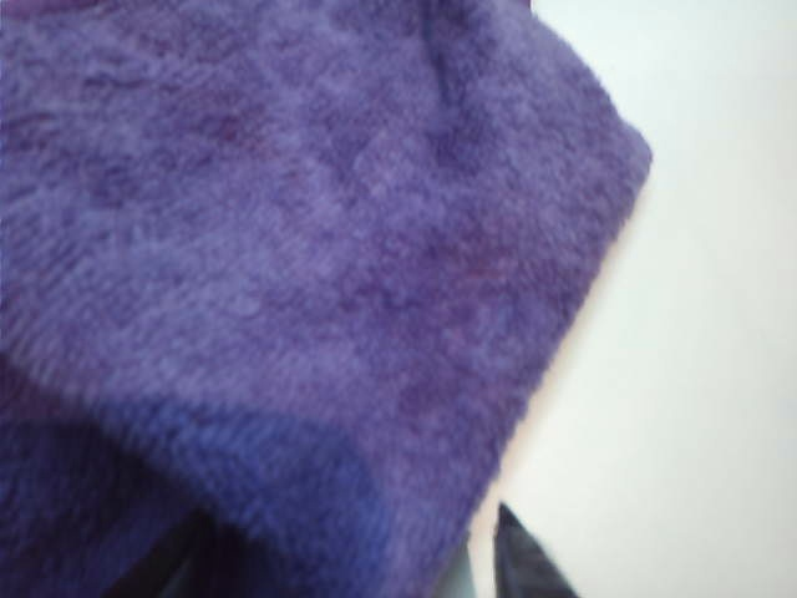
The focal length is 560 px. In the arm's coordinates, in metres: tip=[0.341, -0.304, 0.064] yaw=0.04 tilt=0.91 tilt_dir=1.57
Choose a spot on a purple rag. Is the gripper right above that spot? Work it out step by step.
Purple rag: at (308, 229)
Where the gripper would land: (353, 527)
Gap right in the picture ~ -0.014 m
Gap up in the picture ~ 0.060 m
Picture right, in the arm's axes = (cos(yaw), sin(yaw)) = (cos(0.04), sin(0.04)) = (0.999, 0.040)
Picture up, in the arm's axes = (-sin(yaw), cos(yaw)) = (-0.040, 0.999)
Move = gap right * picture right + gap up * picture up = -0.014 * (0.999, 0.040) + 0.060 * (-0.040, 0.999) = (-0.016, 0.059) m
Target = tip + move = (0.341, -0.304) + (-0.016, 0.059) = (0.325, -0.245) m
Distance to move = sqrt((-0.016)**2 + 0.059**2) = 0.061 m
Lined up (within 0.02 m)? 0.061 >= 0.02, so no
